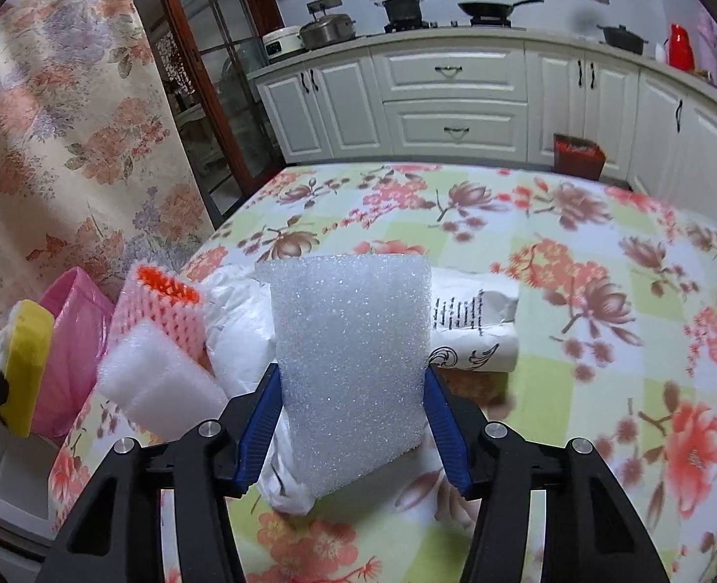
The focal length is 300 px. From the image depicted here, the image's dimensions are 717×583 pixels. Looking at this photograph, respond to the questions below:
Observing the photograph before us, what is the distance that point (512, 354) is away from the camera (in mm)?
133

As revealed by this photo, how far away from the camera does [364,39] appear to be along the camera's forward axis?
3.610 feet

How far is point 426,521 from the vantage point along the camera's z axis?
0.386ft

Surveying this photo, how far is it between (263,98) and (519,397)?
2.008 meters

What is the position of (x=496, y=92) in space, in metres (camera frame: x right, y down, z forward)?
(0.650, -0.933, 1.090)

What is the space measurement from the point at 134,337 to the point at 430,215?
26.6cm

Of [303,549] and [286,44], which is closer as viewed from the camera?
[303,549]

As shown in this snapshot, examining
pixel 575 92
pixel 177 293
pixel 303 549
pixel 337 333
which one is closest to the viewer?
pixel 337 333

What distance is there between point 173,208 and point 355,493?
63.6cm

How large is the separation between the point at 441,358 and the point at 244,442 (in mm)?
98

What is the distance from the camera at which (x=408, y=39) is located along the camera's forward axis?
1048 mm

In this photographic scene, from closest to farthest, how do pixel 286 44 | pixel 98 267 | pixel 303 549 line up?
pixel 303 549 < pixel 98 267 < pixel 286 44

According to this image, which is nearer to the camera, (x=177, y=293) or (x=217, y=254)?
(x=177, y=293)

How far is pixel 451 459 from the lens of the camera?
0.075m

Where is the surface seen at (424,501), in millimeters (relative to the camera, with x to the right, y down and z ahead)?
(34, 107, 125)

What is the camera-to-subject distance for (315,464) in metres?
0.098

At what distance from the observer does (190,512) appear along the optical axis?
1.75 inches

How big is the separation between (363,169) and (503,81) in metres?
1.226

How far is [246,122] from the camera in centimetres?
178.2

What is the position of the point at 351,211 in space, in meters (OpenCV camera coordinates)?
(-0.007, -0.086, 0.320)

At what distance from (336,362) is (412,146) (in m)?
1.655

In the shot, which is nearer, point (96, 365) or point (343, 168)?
point (96, 365)

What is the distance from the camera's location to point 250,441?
0.242 ft
